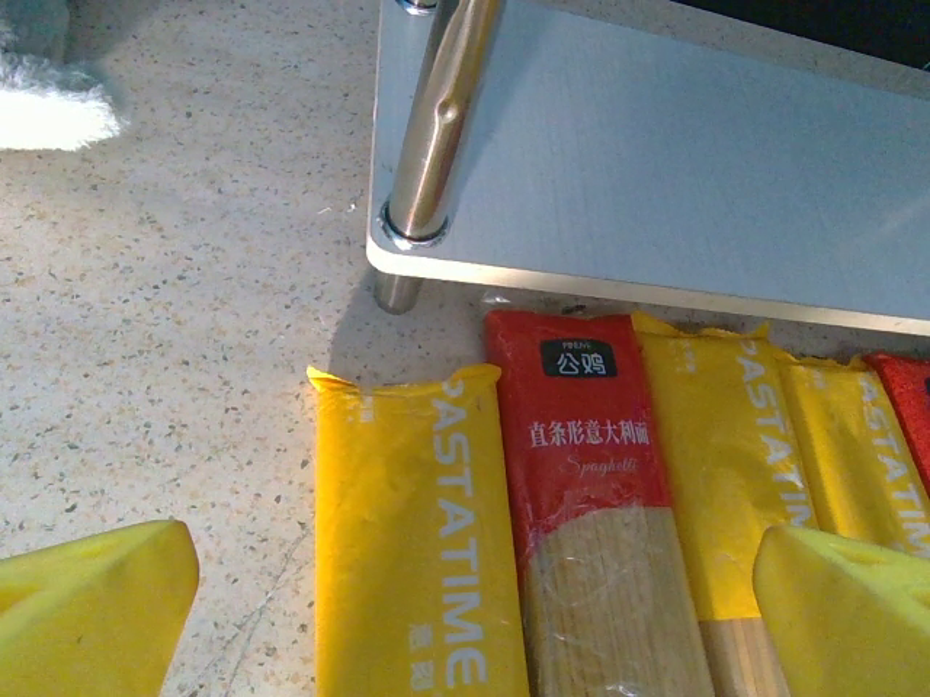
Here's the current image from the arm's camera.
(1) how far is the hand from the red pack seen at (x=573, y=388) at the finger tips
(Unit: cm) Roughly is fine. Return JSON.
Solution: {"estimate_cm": 19}
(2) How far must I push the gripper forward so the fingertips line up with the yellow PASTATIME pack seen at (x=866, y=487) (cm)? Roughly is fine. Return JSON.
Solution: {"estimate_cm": 17}
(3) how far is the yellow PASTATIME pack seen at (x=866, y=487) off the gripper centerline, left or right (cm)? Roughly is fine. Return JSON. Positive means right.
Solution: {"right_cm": 21}
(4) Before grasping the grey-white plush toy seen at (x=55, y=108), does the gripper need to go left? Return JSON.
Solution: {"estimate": true}
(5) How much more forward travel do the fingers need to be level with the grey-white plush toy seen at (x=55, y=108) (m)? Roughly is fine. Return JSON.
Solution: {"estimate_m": 0.18}
